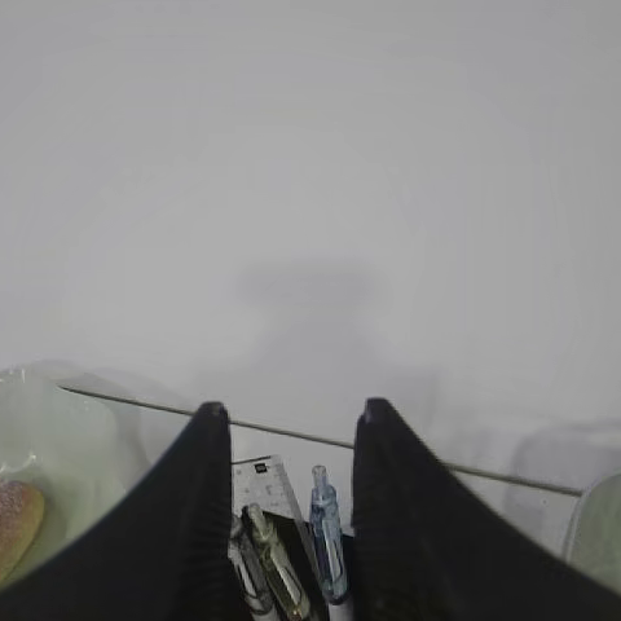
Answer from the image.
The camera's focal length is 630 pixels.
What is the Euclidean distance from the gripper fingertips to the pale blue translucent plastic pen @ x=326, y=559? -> 205 mm
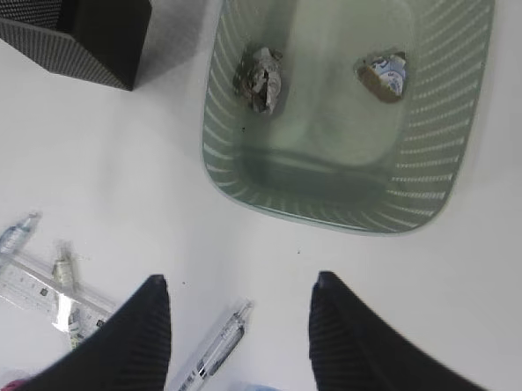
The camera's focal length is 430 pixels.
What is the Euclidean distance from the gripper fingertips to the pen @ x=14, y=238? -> 283 mm
